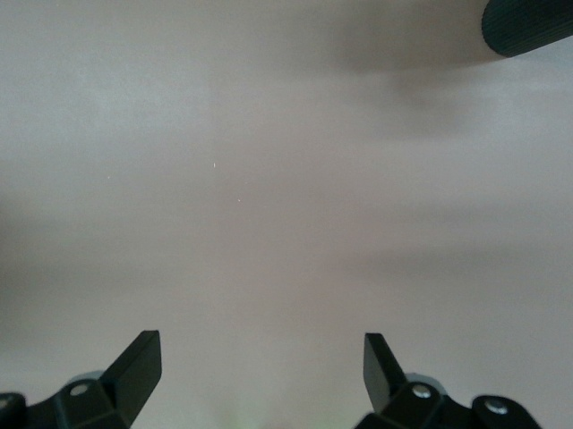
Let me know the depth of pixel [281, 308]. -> 0.599 m.
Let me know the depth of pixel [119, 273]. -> 0.591 m.
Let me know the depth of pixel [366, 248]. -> 0.573 m.
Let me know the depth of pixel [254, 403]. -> 0.641 m.
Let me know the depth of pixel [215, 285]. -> 0.593 m.
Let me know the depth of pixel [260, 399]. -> 0.638 m.
